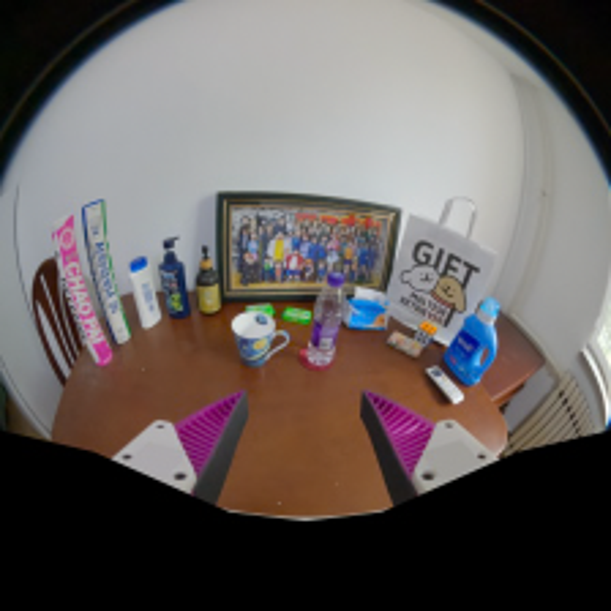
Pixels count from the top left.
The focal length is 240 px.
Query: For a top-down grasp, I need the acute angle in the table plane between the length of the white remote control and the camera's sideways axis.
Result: ~72 deg.
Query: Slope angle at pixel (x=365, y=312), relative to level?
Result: ~68 deg.
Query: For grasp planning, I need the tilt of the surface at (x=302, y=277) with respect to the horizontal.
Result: ~80 deg.
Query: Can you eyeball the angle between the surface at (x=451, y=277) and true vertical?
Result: ~1 deg.
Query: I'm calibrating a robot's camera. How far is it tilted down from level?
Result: ~33 deg.
